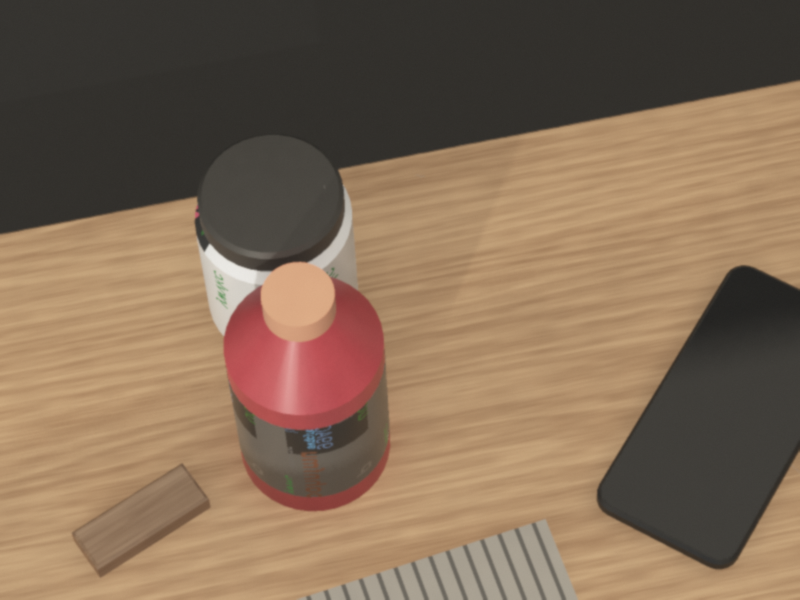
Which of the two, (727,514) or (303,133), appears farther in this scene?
(303,133)

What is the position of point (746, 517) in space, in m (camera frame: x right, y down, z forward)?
(0.152, 0.095, 1.145)

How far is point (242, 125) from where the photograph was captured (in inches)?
54.89

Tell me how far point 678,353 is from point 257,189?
20.9 cm

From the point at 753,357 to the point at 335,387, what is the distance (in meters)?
0.216

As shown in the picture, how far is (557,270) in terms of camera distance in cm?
121.8

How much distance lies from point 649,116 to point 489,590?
0.260m

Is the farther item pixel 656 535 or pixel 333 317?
pixel 656 535

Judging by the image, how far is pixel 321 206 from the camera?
3.699 ft

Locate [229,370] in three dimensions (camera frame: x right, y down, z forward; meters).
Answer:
(-0.071, 0.029, 1.089)

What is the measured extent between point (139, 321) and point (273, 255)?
4.67 inches

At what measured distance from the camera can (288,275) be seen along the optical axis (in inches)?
41.84

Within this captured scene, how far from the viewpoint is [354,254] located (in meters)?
1.173

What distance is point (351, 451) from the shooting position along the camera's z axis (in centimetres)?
112.1

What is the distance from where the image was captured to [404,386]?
1.191m

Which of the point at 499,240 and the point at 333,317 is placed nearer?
the point at 333,317

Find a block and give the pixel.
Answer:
[141,520]

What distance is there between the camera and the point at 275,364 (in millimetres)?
1072

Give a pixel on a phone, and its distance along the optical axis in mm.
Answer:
(716, 426), 1168 mm
